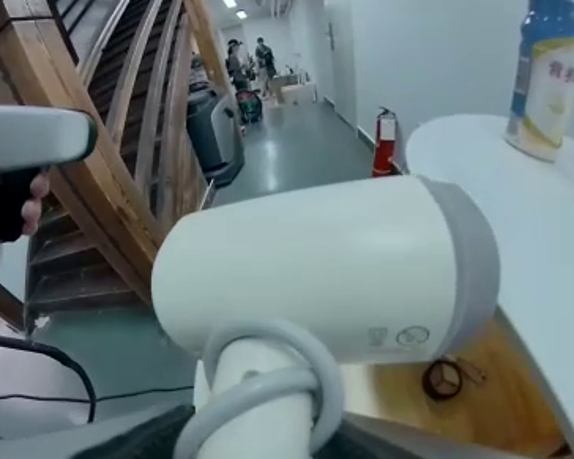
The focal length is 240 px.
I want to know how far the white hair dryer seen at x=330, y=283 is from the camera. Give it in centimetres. 6.5 cm
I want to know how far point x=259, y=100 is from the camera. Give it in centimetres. 337.6 cm
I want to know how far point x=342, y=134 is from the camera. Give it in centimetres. 263.3 cm
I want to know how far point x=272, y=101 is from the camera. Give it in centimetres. 435.2 cm
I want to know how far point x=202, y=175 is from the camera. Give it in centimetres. 177.1 cm
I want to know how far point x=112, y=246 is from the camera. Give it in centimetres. 63.1 cm
